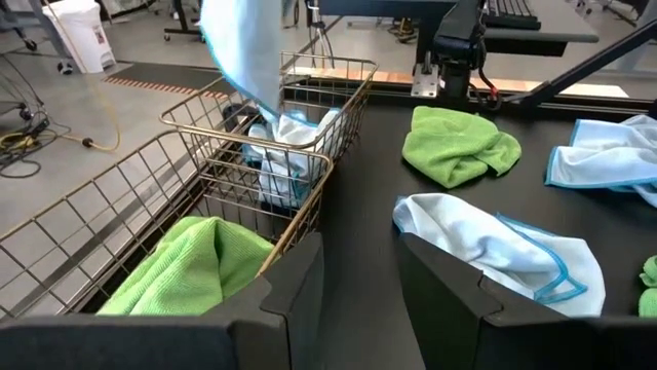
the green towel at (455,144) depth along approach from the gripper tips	16 in.
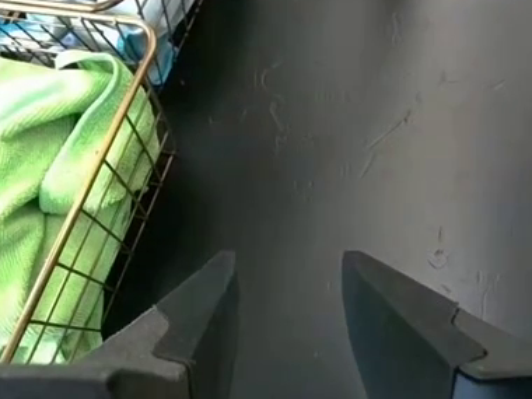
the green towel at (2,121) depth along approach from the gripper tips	6 in.
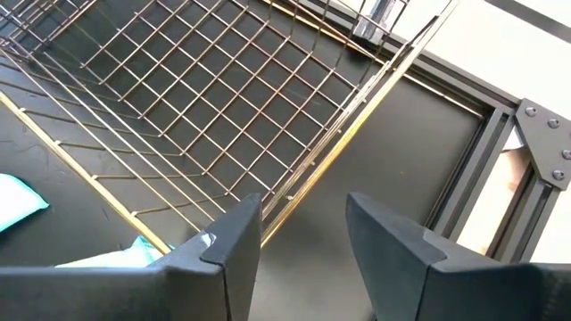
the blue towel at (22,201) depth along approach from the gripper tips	5 in.
